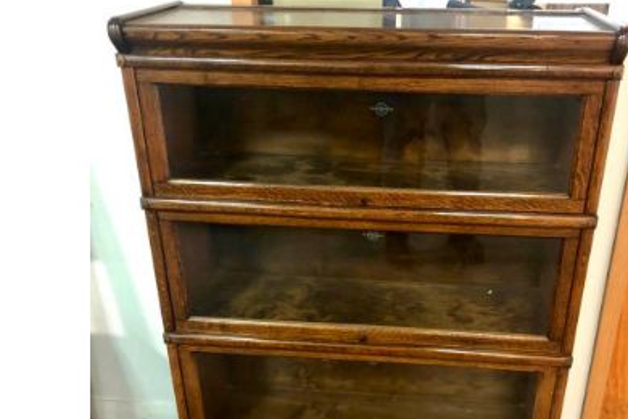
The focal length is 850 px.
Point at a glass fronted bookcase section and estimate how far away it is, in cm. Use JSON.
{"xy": [377, 145], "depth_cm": 174.0}
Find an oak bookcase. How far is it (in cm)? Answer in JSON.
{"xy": [369, 255], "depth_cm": 185.6}
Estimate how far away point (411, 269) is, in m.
1.858
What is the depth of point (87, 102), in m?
1.847
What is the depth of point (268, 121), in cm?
175.2
